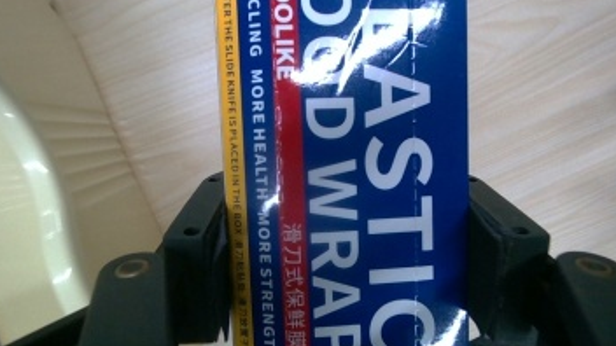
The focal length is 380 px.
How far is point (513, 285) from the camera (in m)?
0.074
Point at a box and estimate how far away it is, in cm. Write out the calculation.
Pixel: (342, 34)
Edge pixels: (224, 173), (466, 171)
Span in pixels = √((466 - 224)² + (173 - 171)²) = 242 px
Actual span ≈ 5.2 cm
Depth = focal length × actual span / span in pixels = 380 × 5.2 / 242 = 8.2 cm
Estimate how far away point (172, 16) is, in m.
0.271
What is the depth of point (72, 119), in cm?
21.2
